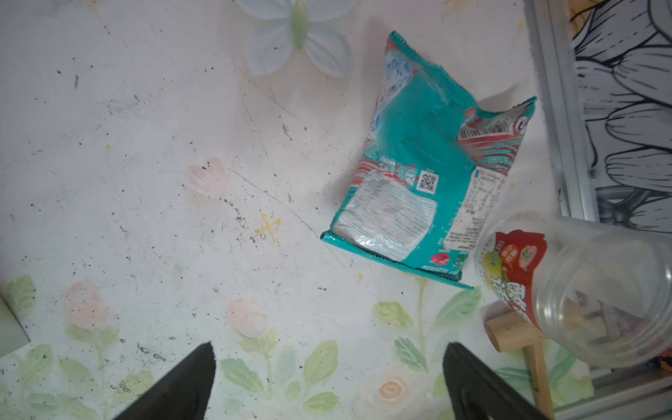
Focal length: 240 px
- How far are the gripper fingertips from the teal snack packet at x=418, y=170? Tell me briefly.
- Looks like 117 mm.
- How far away is the small wooden mallet at x=509, y=336 from the hand's fingertips? Tell me briefly.
- Close to 201 mm.
